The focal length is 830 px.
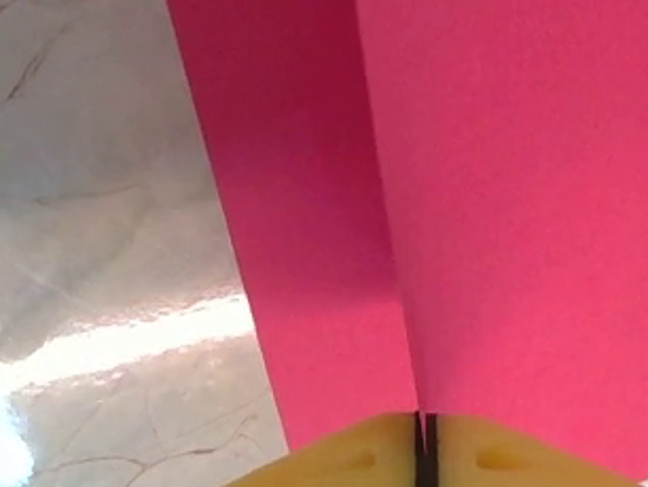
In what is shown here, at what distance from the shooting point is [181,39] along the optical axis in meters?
0.13

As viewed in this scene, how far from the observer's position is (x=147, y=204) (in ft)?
0.45

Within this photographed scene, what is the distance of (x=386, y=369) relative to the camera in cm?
15.7

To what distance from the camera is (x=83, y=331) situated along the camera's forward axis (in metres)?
0.14

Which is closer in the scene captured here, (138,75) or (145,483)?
(138,75)

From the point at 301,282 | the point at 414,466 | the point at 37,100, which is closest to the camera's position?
the point at 414,466

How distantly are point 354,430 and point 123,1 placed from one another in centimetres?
7.4

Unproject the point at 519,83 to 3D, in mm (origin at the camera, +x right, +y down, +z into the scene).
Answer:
(33, -27, 137)

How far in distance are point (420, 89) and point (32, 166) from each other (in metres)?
0.06

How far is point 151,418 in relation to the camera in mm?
149

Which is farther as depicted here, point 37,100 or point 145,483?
point 145,483

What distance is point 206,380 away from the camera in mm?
149

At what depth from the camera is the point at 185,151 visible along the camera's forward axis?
5.28 inches

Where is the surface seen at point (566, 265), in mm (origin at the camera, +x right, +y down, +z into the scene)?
(44, 4, 149)

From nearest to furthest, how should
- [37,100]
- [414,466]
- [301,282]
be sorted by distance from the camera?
1. [414,466]
2. [37,100]
3. [301,282]

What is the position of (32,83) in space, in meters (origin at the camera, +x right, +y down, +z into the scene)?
(-0.042, -0.023, 0.124)

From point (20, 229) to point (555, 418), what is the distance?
9.9 cm

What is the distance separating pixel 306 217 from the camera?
0.14 metres

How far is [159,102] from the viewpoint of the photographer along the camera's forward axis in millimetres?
130

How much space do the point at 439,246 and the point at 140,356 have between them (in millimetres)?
53

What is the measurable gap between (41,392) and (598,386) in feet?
0.32

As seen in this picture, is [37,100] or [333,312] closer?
[37,100]
